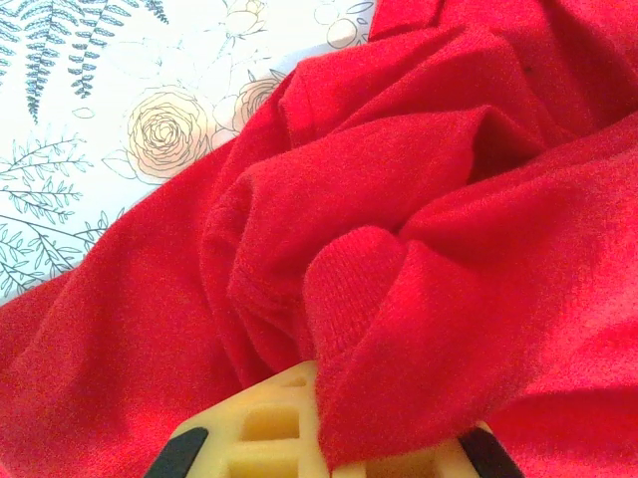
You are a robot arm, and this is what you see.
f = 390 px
Camera distance of the spot at column 520, row 362 (millimetres)? Return JSON.
=> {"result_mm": 63}
Camera distance of the spot at column 408, row 48 (millimetres)? Return JSON.
=> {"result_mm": 128}
Camera distance of the spot at column 303, row 143 (millimetres)? Return JSON.
=> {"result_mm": 126}
Camera distance of the spot at column 344, row 368 (millimetres)? Return JSON.
=> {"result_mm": 68}
Camera distance of the spot at column 318, row 441 (millimetres)? Return JSON.
=> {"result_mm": 60}
Camera distance of the spot at column 131, row 285 (millimetres)? Return JSON.
=> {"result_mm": 142}
